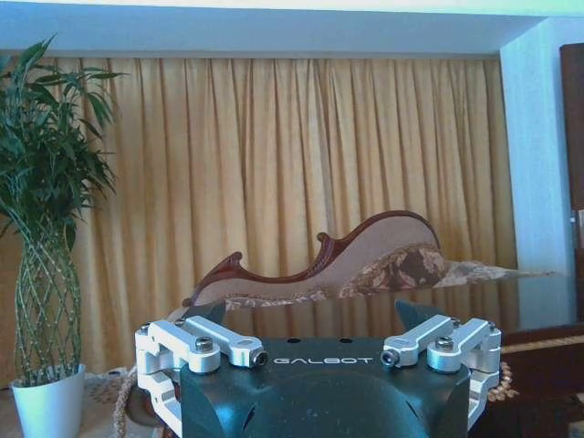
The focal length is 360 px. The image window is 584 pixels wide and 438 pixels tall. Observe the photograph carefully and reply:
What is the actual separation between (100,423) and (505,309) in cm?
218.7

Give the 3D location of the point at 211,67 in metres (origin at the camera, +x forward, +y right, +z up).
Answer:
(2.736, -0.627, 1.193)

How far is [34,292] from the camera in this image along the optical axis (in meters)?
1.852

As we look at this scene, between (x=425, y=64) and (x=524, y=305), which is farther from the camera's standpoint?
(x=425, y=64)

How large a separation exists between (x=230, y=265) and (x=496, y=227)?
2.383 meters

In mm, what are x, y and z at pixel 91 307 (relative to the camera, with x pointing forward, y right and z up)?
(2526, -1426, -595)

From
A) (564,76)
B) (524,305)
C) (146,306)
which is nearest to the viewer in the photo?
(524,305)

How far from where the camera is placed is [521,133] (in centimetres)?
258.7

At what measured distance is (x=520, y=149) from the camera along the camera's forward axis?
2607 millimetres

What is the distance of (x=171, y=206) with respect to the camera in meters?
2.668

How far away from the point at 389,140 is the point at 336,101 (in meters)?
0.548

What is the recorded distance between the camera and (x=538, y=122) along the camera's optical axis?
7.963 feet

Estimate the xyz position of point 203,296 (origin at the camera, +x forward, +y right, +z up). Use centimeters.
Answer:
(213.0, -53.0, -42.8)

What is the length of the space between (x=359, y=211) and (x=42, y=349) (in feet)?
7.561

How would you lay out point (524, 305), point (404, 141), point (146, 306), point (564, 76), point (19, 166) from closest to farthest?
point (524, 305) < point (19, 166) < point (564, 76) < point (146, 306) < point (404, 141)

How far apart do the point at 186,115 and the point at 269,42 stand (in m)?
0.809

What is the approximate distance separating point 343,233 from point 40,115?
2.098 m

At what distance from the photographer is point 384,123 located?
118.03 inches

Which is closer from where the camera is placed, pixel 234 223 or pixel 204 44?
pixel 204 44

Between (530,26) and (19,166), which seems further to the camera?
(530,26)

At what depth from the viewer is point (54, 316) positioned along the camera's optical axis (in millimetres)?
2018

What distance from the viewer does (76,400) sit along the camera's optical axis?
6.289ft

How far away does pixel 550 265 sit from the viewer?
2414mm
